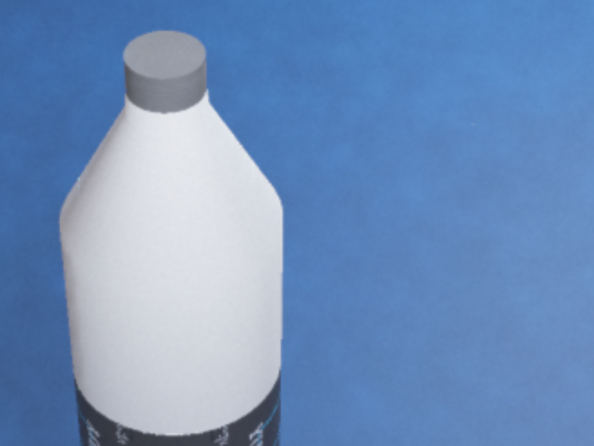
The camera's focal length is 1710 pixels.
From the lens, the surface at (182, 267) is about 63.6 cm away.
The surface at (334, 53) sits 115.6 cm from the camera.
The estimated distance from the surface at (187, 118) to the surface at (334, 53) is 54.3 cm.
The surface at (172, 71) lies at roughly 61.1 cm from the camera.
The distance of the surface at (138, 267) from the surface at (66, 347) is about 31.7 cm.
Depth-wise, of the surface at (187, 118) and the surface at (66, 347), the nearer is the surface at (187, 118).
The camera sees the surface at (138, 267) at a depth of 63.6 cm.
